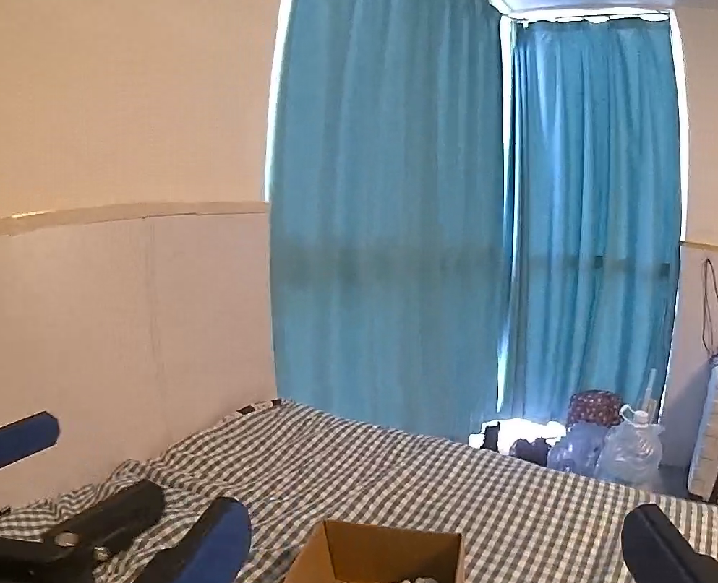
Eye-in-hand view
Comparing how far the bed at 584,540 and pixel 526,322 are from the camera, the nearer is the bed at 584,540.
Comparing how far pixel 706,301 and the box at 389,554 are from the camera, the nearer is the box at 389,554.
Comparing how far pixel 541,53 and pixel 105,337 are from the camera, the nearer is pixel 105,337.
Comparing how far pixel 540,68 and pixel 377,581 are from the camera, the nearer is pixel 377,581.
